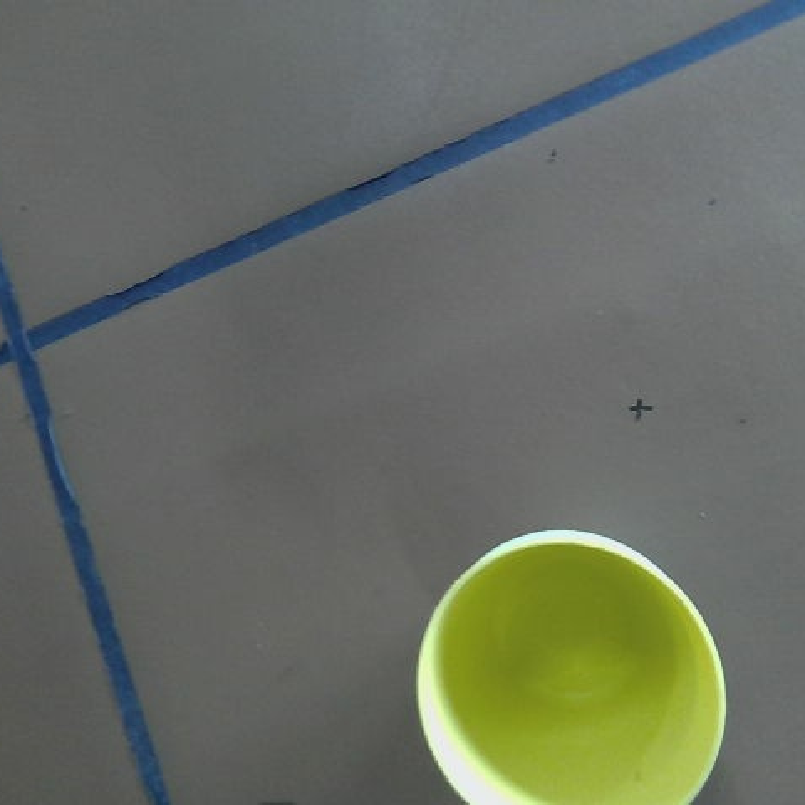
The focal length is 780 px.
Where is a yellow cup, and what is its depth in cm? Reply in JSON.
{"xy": [571, 686], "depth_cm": 27.9}
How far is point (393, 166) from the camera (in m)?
0.32
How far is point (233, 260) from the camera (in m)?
0.33
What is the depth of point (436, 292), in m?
0.31
